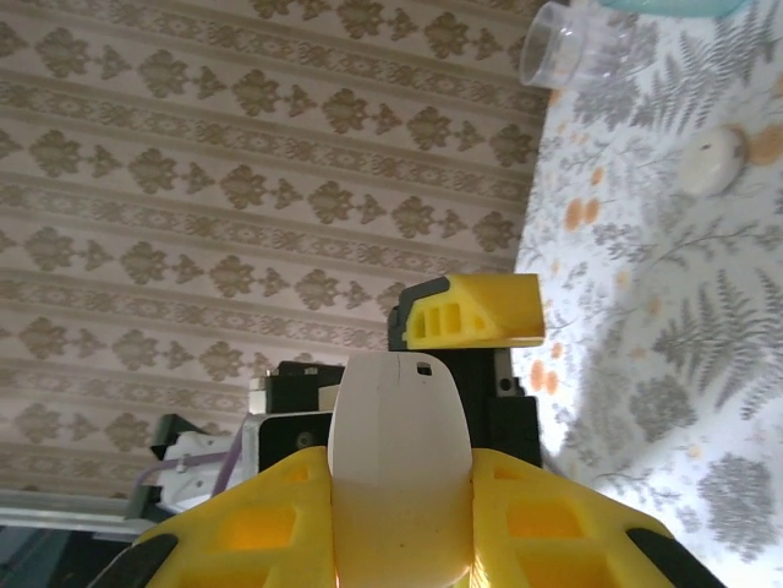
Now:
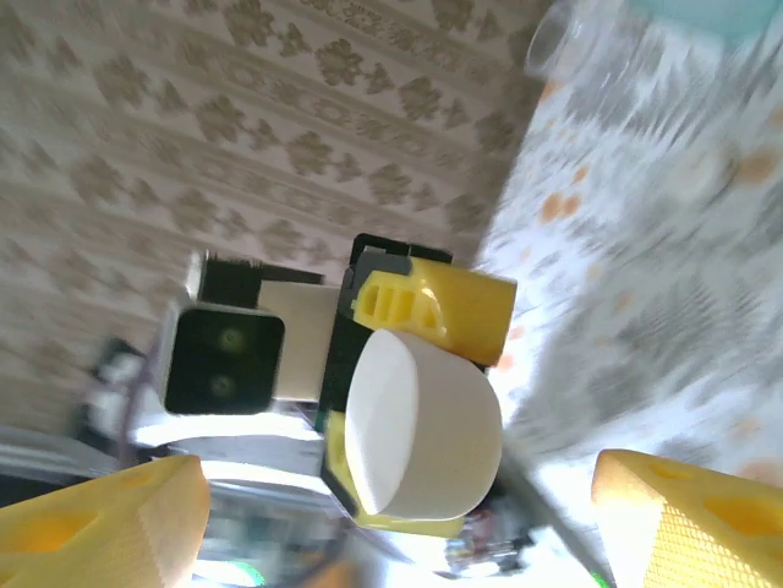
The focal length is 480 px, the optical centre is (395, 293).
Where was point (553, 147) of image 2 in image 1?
[567, 153]
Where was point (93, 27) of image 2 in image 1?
[123, 129]
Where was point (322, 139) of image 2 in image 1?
[341, 185]
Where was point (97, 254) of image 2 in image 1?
[154, 329]
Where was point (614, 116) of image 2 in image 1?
[619, 114]
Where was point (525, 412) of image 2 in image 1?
[573, 436]
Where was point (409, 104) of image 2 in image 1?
[419, 136]
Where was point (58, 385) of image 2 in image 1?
[138, 453]
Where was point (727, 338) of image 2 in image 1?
[764, 341]
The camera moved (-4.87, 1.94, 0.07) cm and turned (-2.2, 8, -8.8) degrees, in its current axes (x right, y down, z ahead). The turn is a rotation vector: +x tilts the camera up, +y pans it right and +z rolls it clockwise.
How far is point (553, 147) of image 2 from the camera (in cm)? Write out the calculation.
Match in image 1: (567, 153)
Lens distortion: small
Without the rotation = (567, 153) rotated by (2.2, -8, 8.8) degrees = (516, 161)
Parallax in x = 516 - 553 = -37 px
Pixels from centre = 516 - 395 = 121 px
Depth = (focal length * move right - pixels from centre * move ahead) / parallax = (480 * (-4.87) - 121 * 0.07) / (-37) = (-2337.6 - 8.47) / (-37) = -2346.07 / (-37) = 63.4 cm
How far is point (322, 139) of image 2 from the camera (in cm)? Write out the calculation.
Match in image 1: (341, 185)
Lens distortion: small
Without the rotation = (341, 185) rotated by (2.2, -8, 8.8) degrees = (290, 150)
Parallax in x = 290 - 322 = -32 px
Pixels from centre = 290 - 395 = -105 px
Depth = (focal length * move right - pixels from centre * move ahead) / parallax = (480 * (-4.87) - (-105) * 0.07) / (-32) = (-2337.6 - (-7.35)) / (-32) = -2330.25 / (-32) = 72.8 cm
